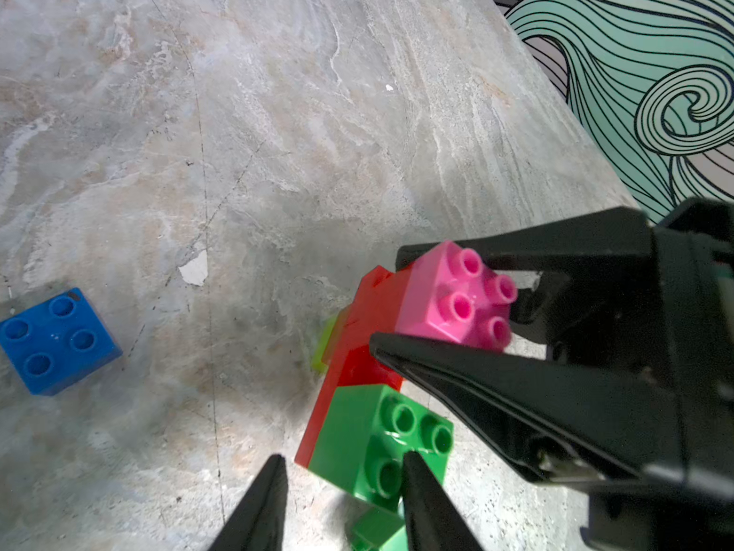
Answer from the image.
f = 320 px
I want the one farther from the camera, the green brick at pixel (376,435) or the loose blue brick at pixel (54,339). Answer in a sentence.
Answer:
Between the green brick at pixel (376,435) and the loose blue brick at pixel (54,339), the one lying at greater depth is the loose blue brick.
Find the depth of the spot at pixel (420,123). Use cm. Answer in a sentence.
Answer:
The spot at pixel (420,123) has a depth from the camera of 31.7 cm.
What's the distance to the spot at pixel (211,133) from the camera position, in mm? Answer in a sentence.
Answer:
The distance from the camera to the spot at pixel (211,133) is 211 mm.
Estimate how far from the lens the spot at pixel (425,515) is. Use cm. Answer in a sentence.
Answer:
The spot at pixel (425,515) has a depth from the camera of 6.8 cm.
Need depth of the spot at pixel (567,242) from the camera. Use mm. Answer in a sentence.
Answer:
From the lens, the spot at pixel (567,242) is about 106 mm away.
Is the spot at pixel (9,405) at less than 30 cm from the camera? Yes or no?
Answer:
yes
